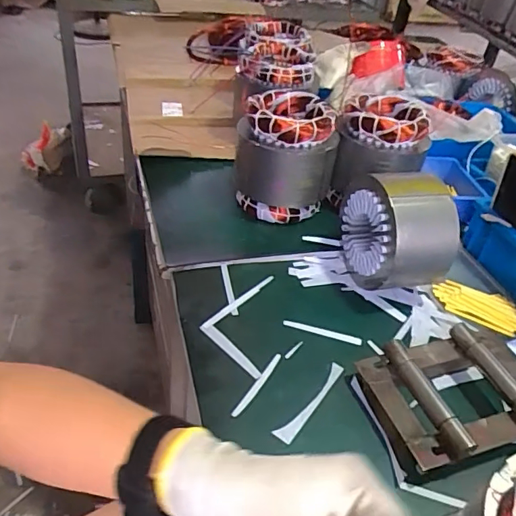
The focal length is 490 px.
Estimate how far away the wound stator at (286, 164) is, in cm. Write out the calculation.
Opposite edges: (284, 89), (284, 224)
Real span ≈ 20.7 cm
Span in the image = 224 − 89 = 135 px
Distance from the camera = focal length × real span ÷ span in the image = 490 × 20.7 ÷ 135 = 75.1 cm
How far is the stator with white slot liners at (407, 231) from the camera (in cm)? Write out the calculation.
Opposite edges: (341, 231), (460, 231)
Real span ≈ 15.9 cm
Span in the image = 460 − 341 = 119 px
Distance from the camera = focal length × real span ÷ span in the image = 490 × 15.9 ÷ 119 = 65.5 cm
